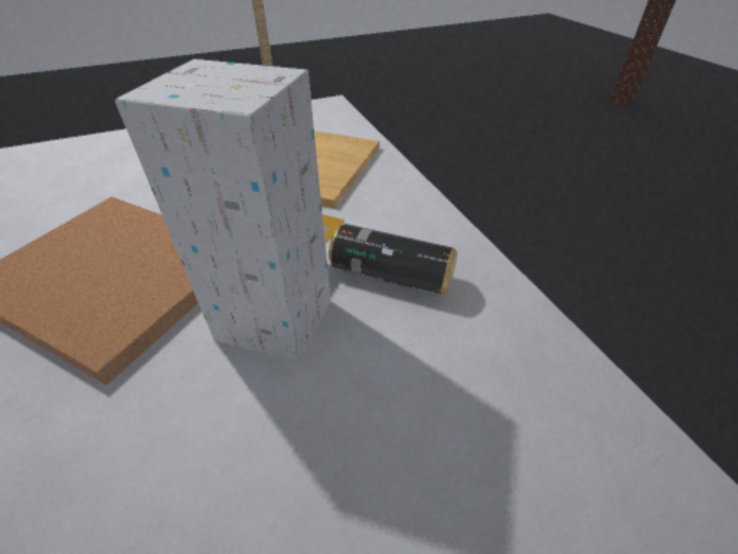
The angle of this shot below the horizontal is 43°.
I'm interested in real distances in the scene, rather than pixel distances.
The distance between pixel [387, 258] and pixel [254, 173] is 20.3cm.
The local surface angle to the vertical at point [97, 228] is 90°.
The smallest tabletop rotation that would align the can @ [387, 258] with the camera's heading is 69°.
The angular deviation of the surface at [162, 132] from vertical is 0°.
